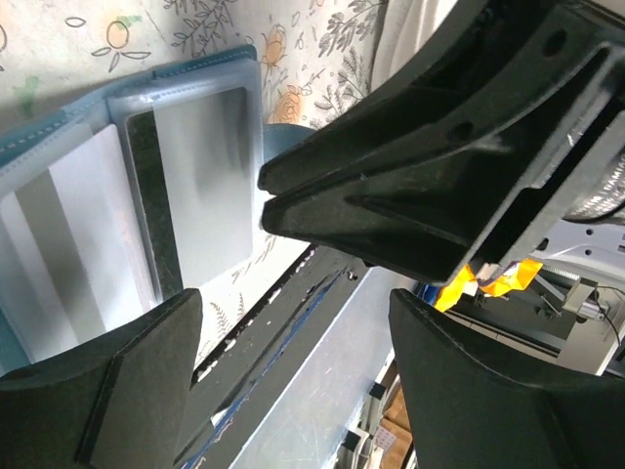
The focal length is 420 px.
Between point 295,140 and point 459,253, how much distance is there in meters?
0.113

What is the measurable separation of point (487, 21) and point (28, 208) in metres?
0.160

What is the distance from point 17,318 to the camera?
0.113 metres

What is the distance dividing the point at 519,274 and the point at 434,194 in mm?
838

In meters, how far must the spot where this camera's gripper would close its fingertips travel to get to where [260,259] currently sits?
0.120

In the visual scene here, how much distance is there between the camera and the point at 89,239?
133mm

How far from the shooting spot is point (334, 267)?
38.7 centimetres

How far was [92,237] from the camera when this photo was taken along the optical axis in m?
0.135

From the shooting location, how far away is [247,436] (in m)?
0.333

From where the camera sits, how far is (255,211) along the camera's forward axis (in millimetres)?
215

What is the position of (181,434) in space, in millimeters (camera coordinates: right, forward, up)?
(-80, 251, -122)

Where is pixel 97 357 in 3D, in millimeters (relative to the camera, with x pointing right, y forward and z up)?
(-43, 81, -24)

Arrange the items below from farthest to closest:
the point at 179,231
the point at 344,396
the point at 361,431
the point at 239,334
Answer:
the point at 361,431, the point at 344,396, the point at 239,334, the point at 179,231

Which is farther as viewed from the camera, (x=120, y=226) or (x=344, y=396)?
(x=344, y=396)

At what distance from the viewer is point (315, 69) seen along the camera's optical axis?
250mm

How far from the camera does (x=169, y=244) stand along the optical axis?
0.558 feet

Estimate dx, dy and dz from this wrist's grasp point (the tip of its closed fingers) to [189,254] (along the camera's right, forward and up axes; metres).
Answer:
(-0.048, 0.032, 0.012)

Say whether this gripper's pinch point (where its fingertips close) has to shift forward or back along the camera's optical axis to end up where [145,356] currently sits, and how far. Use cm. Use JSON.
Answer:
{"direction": "back", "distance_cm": 5.7}

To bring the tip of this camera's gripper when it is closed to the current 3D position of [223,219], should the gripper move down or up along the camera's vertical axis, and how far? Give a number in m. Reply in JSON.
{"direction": "up", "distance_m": 0.027}

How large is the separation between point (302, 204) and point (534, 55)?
0.088 metres

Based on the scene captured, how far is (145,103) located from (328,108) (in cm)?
16.2

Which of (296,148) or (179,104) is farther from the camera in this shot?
(296,148)

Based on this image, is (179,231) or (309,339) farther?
(309,339)

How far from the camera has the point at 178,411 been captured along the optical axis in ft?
0.386

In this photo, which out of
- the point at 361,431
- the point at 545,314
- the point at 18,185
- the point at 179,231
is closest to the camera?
the point at 18,185

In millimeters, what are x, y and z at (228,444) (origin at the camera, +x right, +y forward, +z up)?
(-63, 306, -155)

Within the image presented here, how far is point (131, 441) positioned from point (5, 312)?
56 mm
